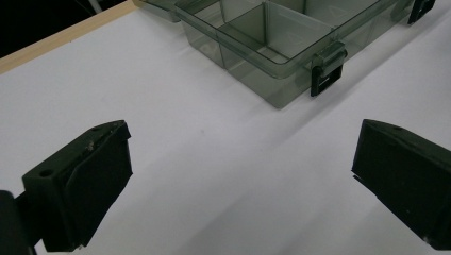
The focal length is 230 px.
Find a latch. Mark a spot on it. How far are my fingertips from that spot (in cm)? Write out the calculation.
Where the fingertips would meet: at (245, 142), depth ≈ 11.4 cm
Latch: at (328, 61), depth ≈ 14.4 cm
Forward = object depth − fingertip depth = 14.4 − 11.4 = 3.0 cm
Right of the fingertips ≈ 5.4 cm
Down from the fingertips ≈ -4.9 cm
Distance = √(forward² + right² + down²) = √(3.0² + 5.4² + (-4.9)²) = 7.9 cm
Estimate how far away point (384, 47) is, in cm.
18.7
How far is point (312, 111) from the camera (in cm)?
16.1
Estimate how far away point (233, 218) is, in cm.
12.7
